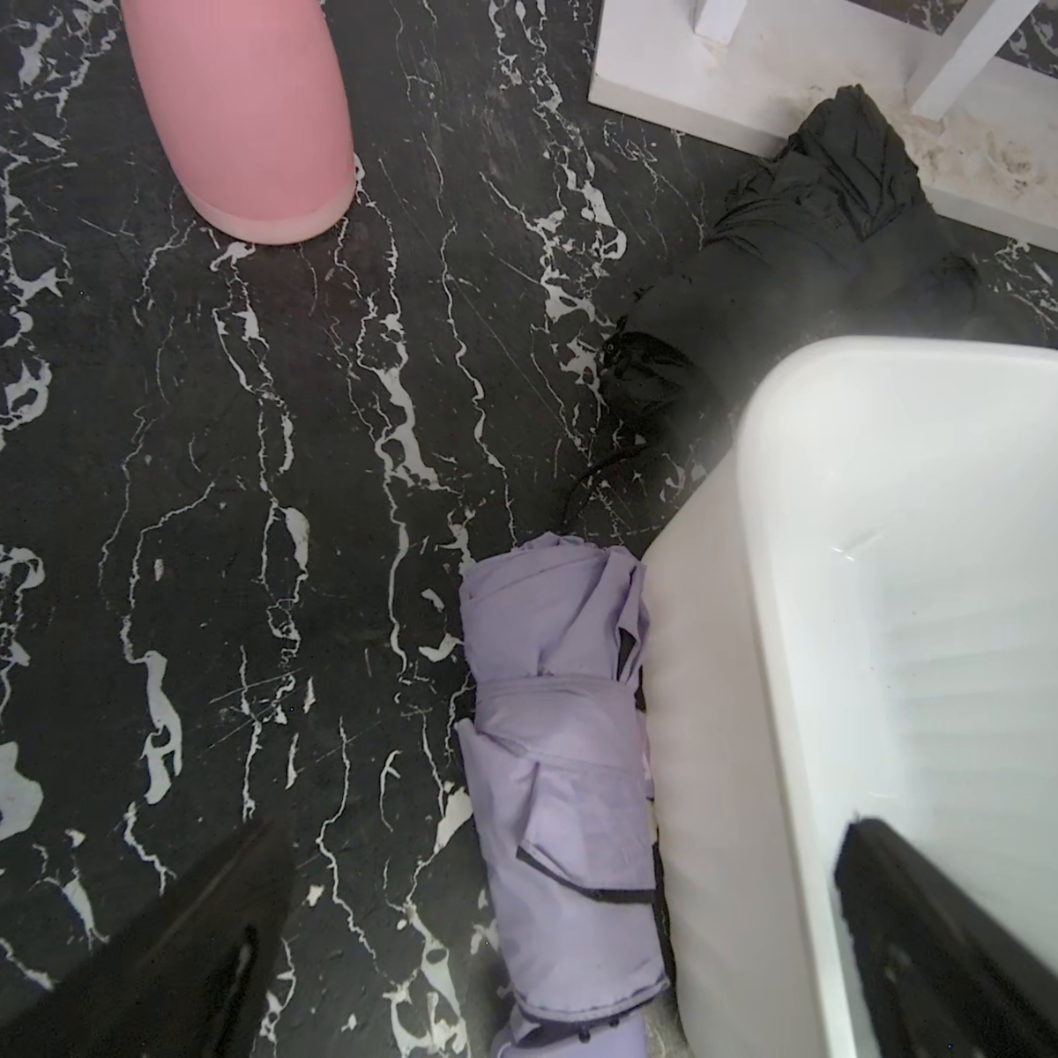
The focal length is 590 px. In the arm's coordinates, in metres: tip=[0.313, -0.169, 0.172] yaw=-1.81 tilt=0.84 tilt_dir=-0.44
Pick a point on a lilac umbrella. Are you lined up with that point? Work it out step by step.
Lilac umbrella: at (555, 740)
Where the gripper would land if it went straight down: (500, 799)
Gap right in the image ≈ 0.017 m
Gap up in the image ≈ 0.018 m
Image right, in the arm's axes = (cos(yaw), sin(yaw)) = (cos(-1.81), sin(-1.81)) = (-0.237, -0.972)
Image up, in the arm's axes = (-sin(yaw), cos(yaw)) = (0.972, -0.237)
Move = gap right × image right + gap up × image up = 0.017 × (-0.237, -0.972) + 0.018 × (0.972, -0.237) = (0.013, -0.021) m
Target = tip + move = (0.313, -0.169) + (0.013, -0.021) = (0.326, -0.190) m
Distance to move = √(0.013² + (-0.021)²) = 0.025 m
Lined up (within 0.02 m)? 0.025 ≥ 0.02, so no
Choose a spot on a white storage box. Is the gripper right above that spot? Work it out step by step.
White storage box: at (960, 644)
Where the gripper would land if it went straight down: (500, 799)
Gap right in the image ≈ 0.199 m
Gap up in the image ≈ 0.053 m
Image right, in the arm's axes = (cos(yaw), sin(yaw)) = (cos(-1.81), sin(-1.81)) = (-0.237, -0.972)
Image up, in the arm's axes = (-sin(yaw), cos(yaw)) = (0.972, -0.237)
Move = gap right × image right + gap up × image up = 0.199 × (-0.237, -0.972) + 0.053 × (0.972, -0.237) = (0.004, -0.206) m
Target = tip + move = (0.313, -0.169) + (0.004, -0.206) = (0.317, -0.375) m
Distance to move = √(0.004² + (-0.206)²) = 0.206 m
Lined up (within 0.02 m)? 0.206 ≥ 0.02, so no
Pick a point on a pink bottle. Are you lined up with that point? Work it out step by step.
Pink bottle: at (237, 68)
Where the gripper would land if it went straight down: (500, 799)
Gap right in the image ≈ -0.110 m
Gap up in the image ≈ 0.239 m
Image right, in the arm's axes = (cos(yaw), sin(yaw)) = (cos(-1.81), sin(-1.81)) = (-0.237, -0.972)
Image up, in the arm's axes = (-sin(yaw), cos(yaw)) = (0.972, -0.237)
Move = gap right × image right + gap up × image up = -0.110 × (-0.237, -0.972) + 0.239 × (0.972, -0.237) = (0.258, 0.050) m
Target = tip + move = (0.313, -0.169) + (0.258, 0.050) = (0.571, -0.119) m
Distance to move = √(0.258² + 0.050²) = 0.263 m
Lined up (within 0.02 m)? 0.263 ≥ 0.02, so no
